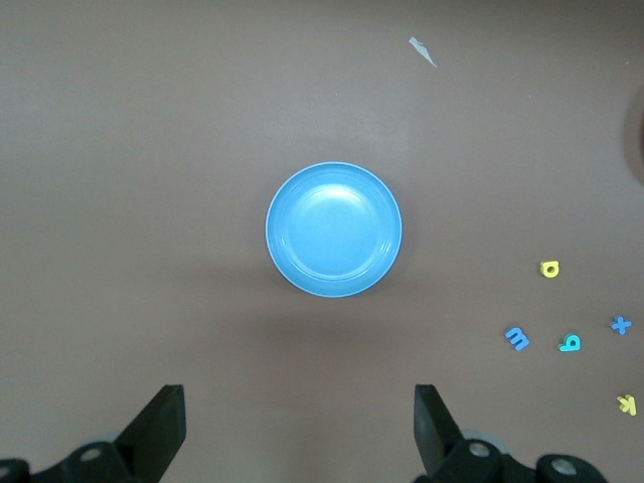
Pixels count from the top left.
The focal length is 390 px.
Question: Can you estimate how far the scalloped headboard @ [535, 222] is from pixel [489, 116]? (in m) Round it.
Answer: No scalloped headboard visible

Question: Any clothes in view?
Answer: No

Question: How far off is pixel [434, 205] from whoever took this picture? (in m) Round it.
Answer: Roughly 0.58 meters

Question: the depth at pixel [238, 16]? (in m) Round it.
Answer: Roughly 0.54 meters

